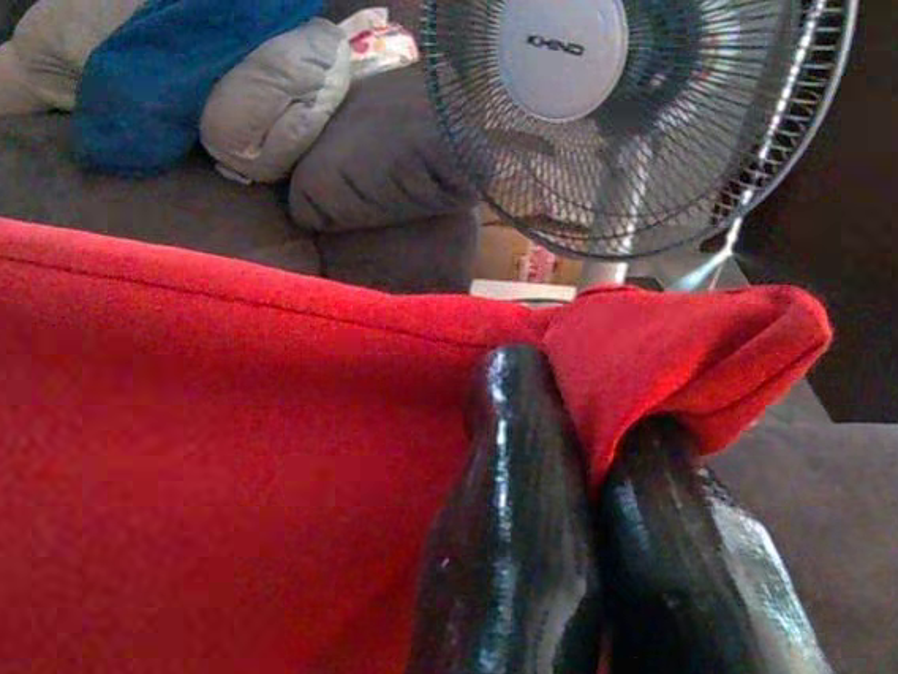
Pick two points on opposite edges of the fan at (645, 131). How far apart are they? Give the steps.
Physical span ~ 29.4 cm
Edges: (443, 131), (814, 131)
Span in the image = 814 - 443 = 371 px
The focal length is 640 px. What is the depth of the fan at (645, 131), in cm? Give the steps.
Distance from the camera = focal length * physical span / span in the image = 640 * 29.4 / 371 = 50.7 cm
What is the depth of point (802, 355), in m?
0.069
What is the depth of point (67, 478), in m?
0.102
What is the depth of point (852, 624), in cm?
30.9
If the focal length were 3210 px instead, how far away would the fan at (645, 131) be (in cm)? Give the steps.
Distance from the camera = focal length * physical span / span in the image = 3210 * 29.4 / 371 = 254.4 cm
